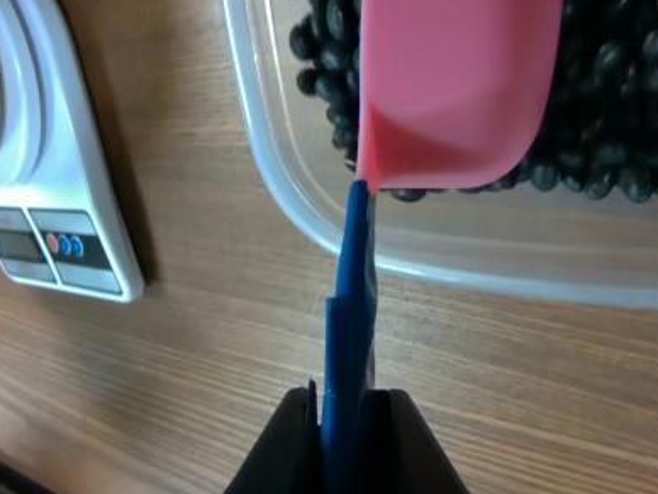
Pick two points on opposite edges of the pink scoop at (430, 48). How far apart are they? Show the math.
Physical size ≈ 3.9 cm
Opposite edges: (361, 47), (554, 52)
Apparent size = √((554 - 361)² + (52 - 47)²) = 193 px
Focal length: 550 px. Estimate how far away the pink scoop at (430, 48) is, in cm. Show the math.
Depth = focal length · physical size / apparent size = 550 · 3.9 / 193 = 11.1 cm
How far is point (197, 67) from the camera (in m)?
0.26
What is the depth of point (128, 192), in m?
0.32
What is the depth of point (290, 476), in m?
0.07
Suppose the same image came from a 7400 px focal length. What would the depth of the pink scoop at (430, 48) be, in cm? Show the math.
Depth = focal length · physical size / apparent size = 7400 · 3.9 / 193 = 149.5 cm
